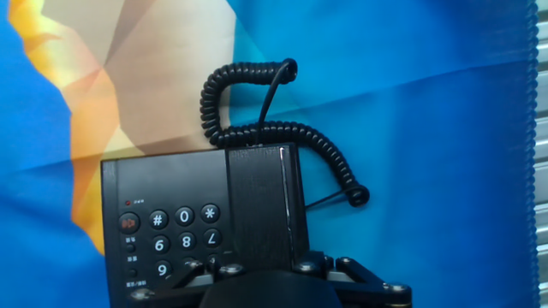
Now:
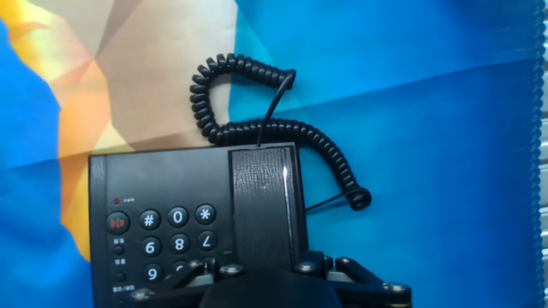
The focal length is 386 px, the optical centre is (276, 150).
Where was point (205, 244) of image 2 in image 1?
[210, 241]
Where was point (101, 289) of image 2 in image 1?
[115, 284]
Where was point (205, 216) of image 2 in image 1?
[209, 214]
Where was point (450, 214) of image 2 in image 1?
[446, 211]
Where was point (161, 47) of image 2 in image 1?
[166, 55]
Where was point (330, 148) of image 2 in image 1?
[328, 147]
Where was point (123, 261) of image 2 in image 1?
[135, 258]
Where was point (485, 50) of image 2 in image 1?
[479, 53]
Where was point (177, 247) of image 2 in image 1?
[184, 245]
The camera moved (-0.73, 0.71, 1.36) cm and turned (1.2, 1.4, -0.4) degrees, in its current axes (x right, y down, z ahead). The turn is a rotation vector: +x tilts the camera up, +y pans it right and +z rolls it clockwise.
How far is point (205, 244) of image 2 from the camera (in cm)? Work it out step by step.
Match in image 1: (210, 241)
Lens distortion: small
Corrected for the turn = (210, 241) rotated by (-1.2, -1.4, 0.4) degrees = (199, 250)
Disparity in x = 199 - 205 = -6 px, too small to triangulate
Estimated depth ≈ 26.9 cm
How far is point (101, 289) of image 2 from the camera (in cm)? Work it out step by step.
Match in image 1: (115, 284)
Lens distortion: small
Corrected for the turn = (115, 284) rotated by (-1.2, -1.4, 0.4) degrees = (102, 293)
Disparity in y = 293 - 289 = 4 px, too small to triangulate
Estimated depth ≈ 27.0 cm
